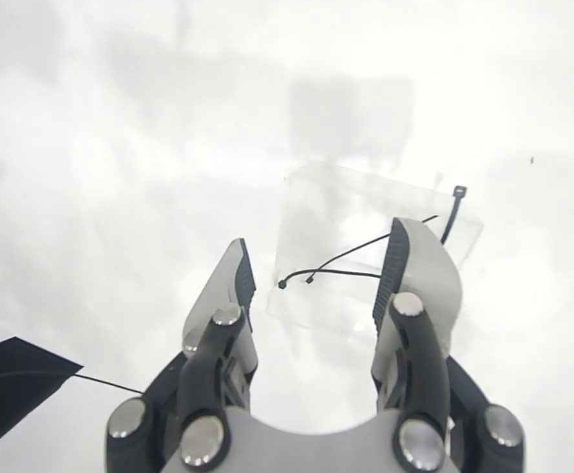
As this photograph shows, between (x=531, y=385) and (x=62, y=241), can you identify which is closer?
(x=531, y=385)

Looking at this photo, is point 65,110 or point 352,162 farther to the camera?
point 65,110

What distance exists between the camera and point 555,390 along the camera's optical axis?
0.174 m

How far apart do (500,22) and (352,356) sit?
0.218 m

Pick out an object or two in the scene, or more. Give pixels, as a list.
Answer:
- clear box (315,217)

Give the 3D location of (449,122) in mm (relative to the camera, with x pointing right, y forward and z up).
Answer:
(86, 143, 60)

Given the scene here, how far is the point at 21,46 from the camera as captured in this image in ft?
0.700

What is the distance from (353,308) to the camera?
0.202 meters

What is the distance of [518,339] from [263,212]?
186 mm

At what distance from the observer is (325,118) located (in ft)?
0.536

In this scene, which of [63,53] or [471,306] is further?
[63,53]

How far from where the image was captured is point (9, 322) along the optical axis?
0.361m

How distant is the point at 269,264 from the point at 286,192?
2.20 inches

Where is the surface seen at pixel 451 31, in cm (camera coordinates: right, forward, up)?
(7.8, 13.0, 9.7)

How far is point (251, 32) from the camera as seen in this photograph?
0.528 feet

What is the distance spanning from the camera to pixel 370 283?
0.191m

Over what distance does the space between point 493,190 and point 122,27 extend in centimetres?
23.7

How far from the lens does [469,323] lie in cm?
17.7
